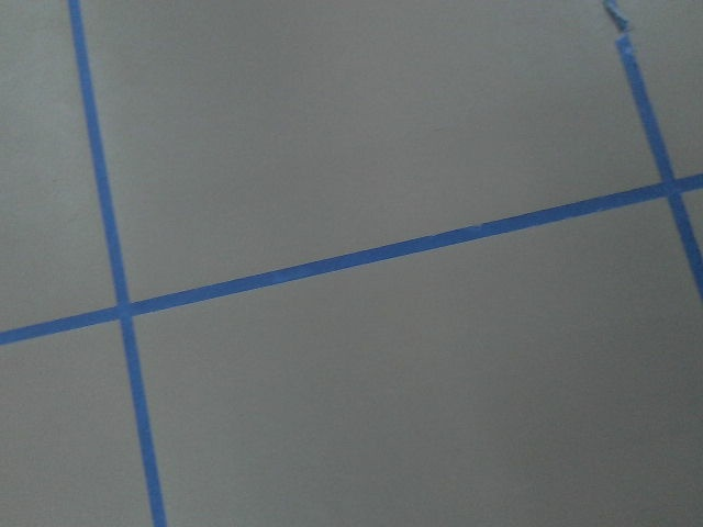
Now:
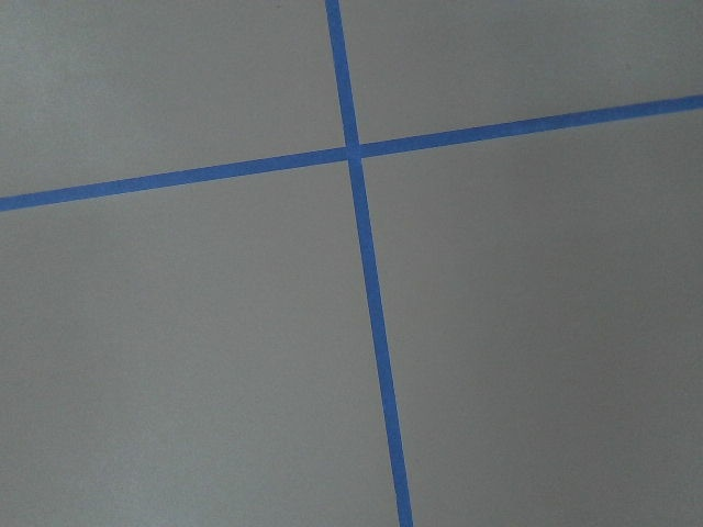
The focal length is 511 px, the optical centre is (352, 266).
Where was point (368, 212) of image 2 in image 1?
[140, 370]
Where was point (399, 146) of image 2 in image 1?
[168, 302]
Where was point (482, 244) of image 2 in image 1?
[252, 396]
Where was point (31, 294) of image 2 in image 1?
out of view
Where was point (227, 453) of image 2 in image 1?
out of view
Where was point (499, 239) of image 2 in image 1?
[269, 391]
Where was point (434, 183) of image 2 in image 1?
[203, 337]
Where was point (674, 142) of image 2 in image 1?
[440, 278]
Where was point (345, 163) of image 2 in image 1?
[117, 322]
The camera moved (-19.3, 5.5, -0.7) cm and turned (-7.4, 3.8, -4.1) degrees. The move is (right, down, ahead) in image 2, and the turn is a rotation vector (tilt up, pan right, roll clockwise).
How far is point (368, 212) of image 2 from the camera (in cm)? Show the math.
In image 1: (140, 370)
Lens distortion: small
Corrected for the turn = (140, 370) rotated by (7.4, -3.8, 4.1) degrees = (98, 288)
Shift in x = 98 - 368 = -270 px
Pixels from centre = 98 - 352 = -254 px
Depth = (focal length * move right - pixels from centre * move ahead) / shift = (511 * (-19.3) - (-254) * (-0.7)) / (-270) = (-9862.3 - 177.8) / (-270) = -10040.1 / (-270) = 37.2 cm
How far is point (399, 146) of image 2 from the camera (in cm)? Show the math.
In image 1: (168, 302)
Lens distortion: small
Corrected for the turn = (168, 302) rotated by (7.4, -3.8, 4.1) degrees = (129, 221)
Shift in x = 129 - 399 = -270 px
Pixels from centre = 129 - 352 = -223 px
Depth = (focal length * move right - pixels from centre * move ahead) / shift = (511 * (-19.3) - (-223) * (-0.7)) / (-270) = (-9862.3 - 156.1) / (-270) = -10018.4 / (-270) = 37.1 cm
